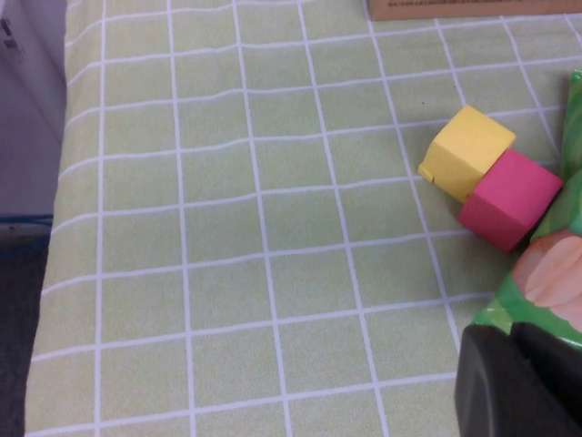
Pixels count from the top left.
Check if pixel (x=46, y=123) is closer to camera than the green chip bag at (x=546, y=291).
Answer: No
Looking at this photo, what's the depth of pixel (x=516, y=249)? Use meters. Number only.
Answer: 0.335
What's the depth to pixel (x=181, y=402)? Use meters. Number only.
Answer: 0.295
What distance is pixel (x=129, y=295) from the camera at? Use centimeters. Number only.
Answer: 32.1
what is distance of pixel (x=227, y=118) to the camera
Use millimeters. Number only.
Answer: 378
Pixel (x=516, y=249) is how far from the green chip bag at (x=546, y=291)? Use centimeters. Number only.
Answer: 7.5
